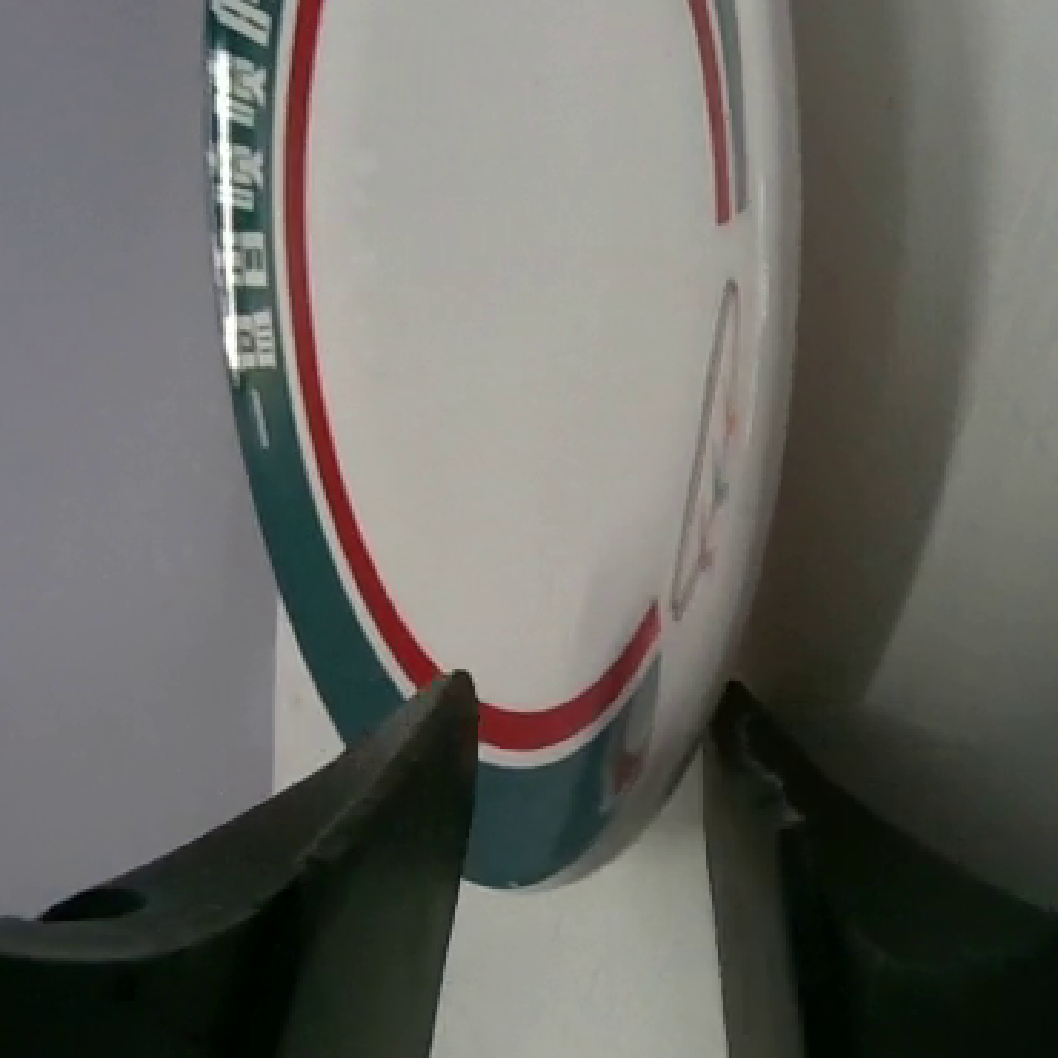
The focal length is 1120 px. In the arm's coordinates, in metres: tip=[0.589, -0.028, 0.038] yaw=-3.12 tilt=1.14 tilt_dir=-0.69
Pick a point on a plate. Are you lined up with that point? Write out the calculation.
Plate: pixel (501, 130)
Where the gripper would land, going straight down: (616, 702)
Gap right in the image ~ -0.049 m
Gap up in the image ~ 0.078 m
Image right, in the arm's axes = (cos(yaw), sin(yaw)) = (cos(-3.12), sin(-3.12)) = (-1.000, -0.022)
Image up, in the arm's axes = (-sin(yaw), cos(yaw)) = (0.022, -1.000)
Move = gap right * image right + gap up * image up = -0.049 * (-1.000, -0.022) + 0.078 * (0.022, -1.000) = (0.051, -0.077) m
New position = tip + move = (0.589, -0.028) + (0.051, -0.077) = (0.640, -0.105) m
Length of the move = sqrt(0.051**2 + (-0.077)**2) = 0.092 m
Lined up (within 0.02 m)? 0.092 >= 0.02, so no
